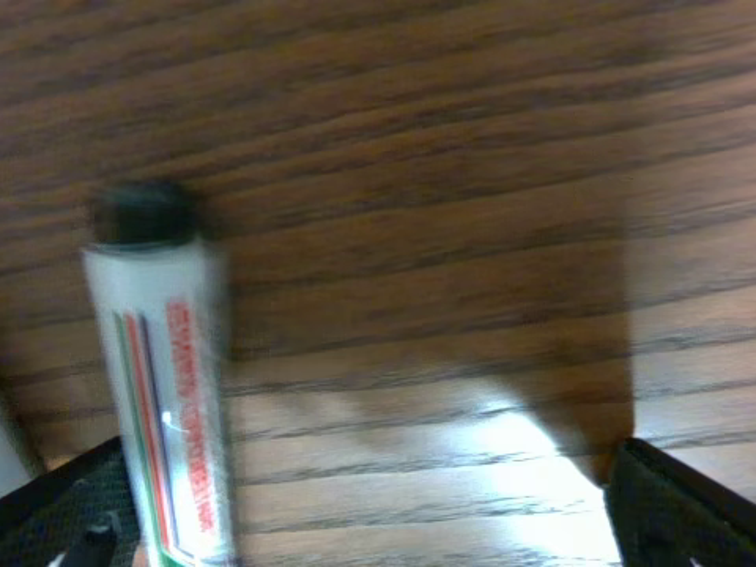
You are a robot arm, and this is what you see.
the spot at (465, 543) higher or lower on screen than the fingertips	lower
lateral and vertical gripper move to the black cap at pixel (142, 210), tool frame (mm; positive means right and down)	-35, -48
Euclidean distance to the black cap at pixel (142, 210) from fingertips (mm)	60
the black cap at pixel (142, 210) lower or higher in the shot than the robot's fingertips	higher
